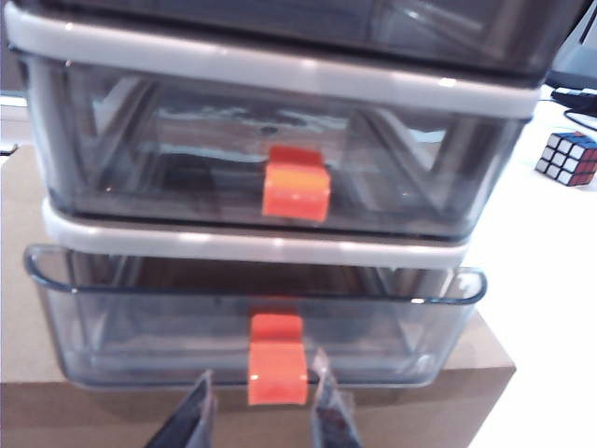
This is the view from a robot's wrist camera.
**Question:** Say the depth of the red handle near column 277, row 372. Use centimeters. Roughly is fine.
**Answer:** around 12 cm

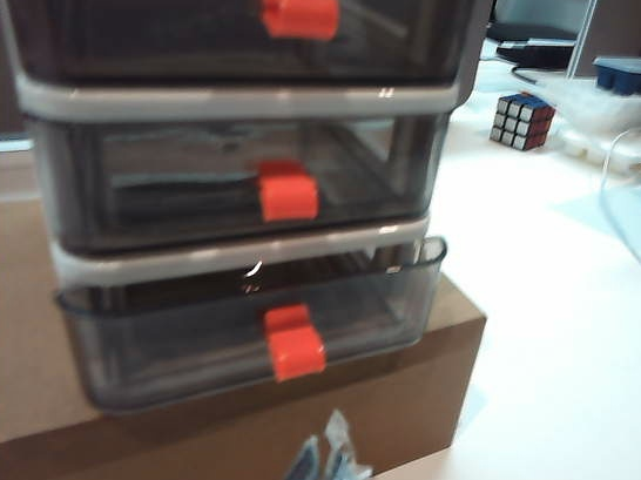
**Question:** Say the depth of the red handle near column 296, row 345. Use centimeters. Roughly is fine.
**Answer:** around 18 cm

